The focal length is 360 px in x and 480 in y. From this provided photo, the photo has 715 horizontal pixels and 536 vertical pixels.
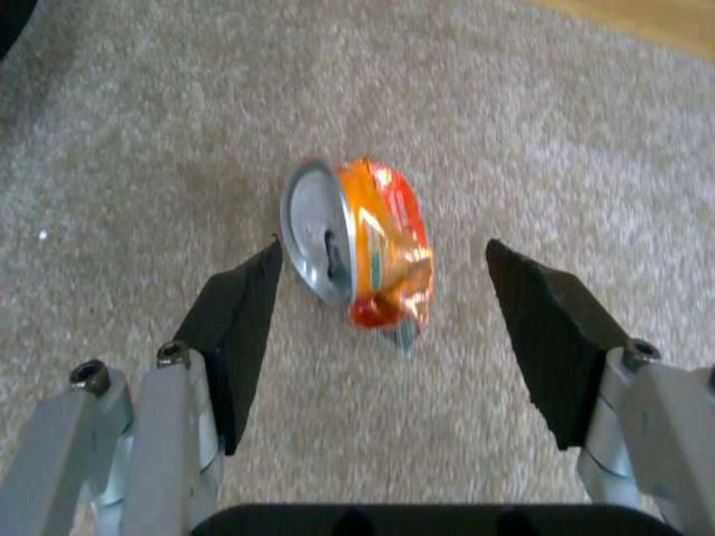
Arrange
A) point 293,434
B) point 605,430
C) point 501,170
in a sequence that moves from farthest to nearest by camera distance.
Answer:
1. point 501,170
2. point 293,434
3. point 605,430

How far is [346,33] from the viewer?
0.877 ft

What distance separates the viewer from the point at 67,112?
20.5cm

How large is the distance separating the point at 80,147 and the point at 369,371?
0.613ft

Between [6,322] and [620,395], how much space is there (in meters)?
0.239

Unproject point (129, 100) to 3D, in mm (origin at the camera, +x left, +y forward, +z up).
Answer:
(138, 216, 73)

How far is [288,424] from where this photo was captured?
18.0 cm

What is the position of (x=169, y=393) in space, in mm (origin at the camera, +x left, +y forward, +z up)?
(37, 71, -19)

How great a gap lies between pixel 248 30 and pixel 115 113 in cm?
9.5

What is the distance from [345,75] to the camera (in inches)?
10.03

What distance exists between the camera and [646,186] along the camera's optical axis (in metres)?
0.281

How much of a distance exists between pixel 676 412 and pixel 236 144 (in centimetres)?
21.9

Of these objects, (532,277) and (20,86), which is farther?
(20,86)

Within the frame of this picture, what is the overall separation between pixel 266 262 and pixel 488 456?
0.150 m

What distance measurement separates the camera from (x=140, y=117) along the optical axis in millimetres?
214

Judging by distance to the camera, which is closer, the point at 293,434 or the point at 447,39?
the point at 293,434

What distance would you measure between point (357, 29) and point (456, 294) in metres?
0.166

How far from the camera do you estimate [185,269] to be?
19.2cm

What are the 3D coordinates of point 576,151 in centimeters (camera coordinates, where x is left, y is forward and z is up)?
(-16.5, 27.4, 6.4)

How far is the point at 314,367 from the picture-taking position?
0.190m

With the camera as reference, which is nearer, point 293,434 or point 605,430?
point 605,430

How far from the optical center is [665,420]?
6.5 centimetres

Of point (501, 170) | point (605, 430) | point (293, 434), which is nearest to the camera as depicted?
point (605, 430)
